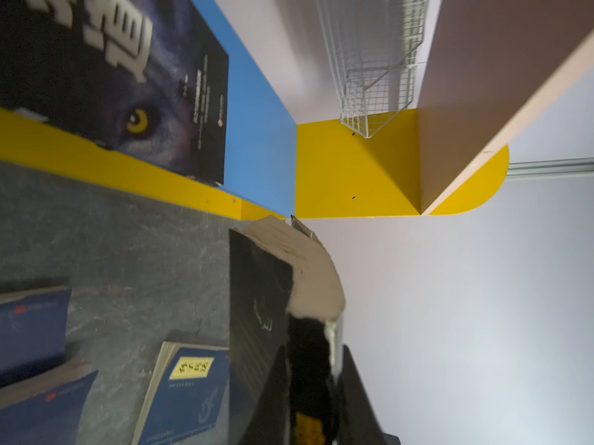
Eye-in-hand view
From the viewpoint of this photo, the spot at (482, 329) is 0.69 m away.
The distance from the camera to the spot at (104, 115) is 0.16 m.
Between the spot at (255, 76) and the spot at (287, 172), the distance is 0.17 m.
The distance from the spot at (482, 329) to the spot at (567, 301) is 0.23 m.
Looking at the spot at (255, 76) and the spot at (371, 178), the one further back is the spot at (371, 178).
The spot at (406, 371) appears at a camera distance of 0.72 m.
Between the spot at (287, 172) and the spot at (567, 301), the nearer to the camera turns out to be the spot at (287, 172).
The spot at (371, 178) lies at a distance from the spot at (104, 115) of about 0.43 m.
